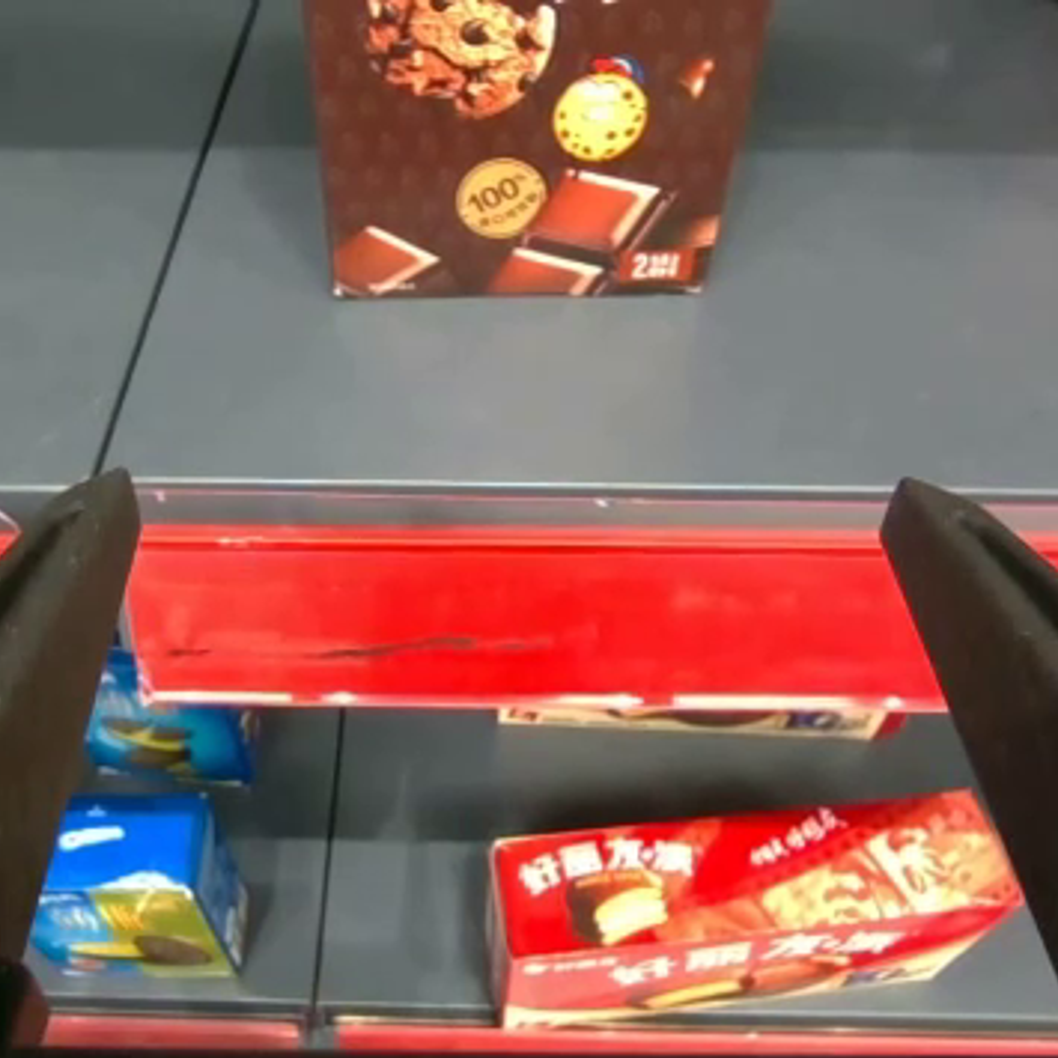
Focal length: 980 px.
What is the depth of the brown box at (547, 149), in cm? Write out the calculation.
Actual size ≈ 8.8 cm
Edges: (320, 149), (740, 149)
Size in pixels = 740 - 320 = 420 px
Distance = focal length * actual size / size in pixels = 980 * 8.8 / 420 = 20.5 cm
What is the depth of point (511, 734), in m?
0.59
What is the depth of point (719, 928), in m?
0.42
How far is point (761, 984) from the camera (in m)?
0.47
